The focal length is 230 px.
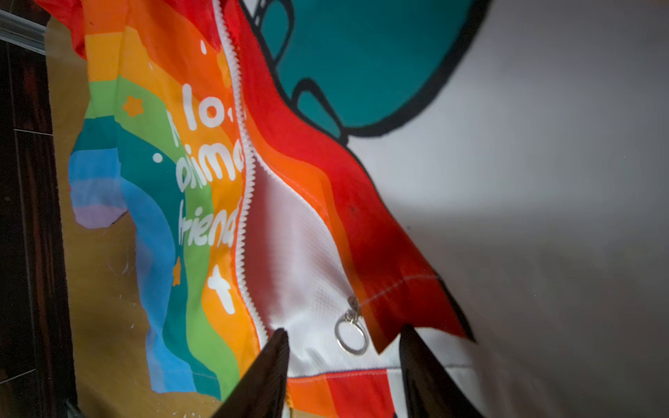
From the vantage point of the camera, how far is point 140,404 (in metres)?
0.297

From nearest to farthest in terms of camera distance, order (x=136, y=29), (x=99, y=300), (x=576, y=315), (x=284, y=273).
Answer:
(x=576, y=315) → (x=284, y=273) → (x=136, y=29) → (x=99, y=300)

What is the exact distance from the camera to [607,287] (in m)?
0.079

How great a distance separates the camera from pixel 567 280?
0.084 meters

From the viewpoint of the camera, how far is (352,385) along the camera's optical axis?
130 mm

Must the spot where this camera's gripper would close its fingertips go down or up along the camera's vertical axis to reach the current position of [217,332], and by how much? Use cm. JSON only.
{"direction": "down", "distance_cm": 3.0}

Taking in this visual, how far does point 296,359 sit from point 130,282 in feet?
0.934

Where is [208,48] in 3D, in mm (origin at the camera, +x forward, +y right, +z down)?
(152, -86, -96)

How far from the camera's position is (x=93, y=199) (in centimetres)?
29.8

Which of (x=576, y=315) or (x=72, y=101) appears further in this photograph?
(x=72, y=101)

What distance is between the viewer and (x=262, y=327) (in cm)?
14.2

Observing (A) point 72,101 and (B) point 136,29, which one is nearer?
(B) point 136,29

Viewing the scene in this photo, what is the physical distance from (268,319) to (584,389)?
0.148 metres

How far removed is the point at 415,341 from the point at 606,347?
0.065m

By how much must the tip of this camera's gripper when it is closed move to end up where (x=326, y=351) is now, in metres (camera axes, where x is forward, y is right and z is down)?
(0.045, -0.008, 0.031)

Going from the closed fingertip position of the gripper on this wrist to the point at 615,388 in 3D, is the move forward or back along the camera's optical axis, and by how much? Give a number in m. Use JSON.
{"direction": "back", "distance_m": 0.017}

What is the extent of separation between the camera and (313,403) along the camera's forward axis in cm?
14.4

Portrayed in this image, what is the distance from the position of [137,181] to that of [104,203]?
0.153m

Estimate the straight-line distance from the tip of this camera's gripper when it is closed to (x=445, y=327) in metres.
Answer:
0.047

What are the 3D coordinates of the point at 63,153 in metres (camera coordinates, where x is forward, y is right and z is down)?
(0.429, -0.511, -0.091)

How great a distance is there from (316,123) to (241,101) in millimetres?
54

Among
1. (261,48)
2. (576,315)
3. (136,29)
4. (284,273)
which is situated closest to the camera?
(576,315)

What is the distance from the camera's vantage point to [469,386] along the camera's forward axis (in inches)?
3.88

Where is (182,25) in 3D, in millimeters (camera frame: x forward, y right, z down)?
(156, -107, -113)

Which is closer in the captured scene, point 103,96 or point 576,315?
point 576,315

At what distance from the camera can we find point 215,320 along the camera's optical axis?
155mm

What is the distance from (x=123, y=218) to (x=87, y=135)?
0.347 ft
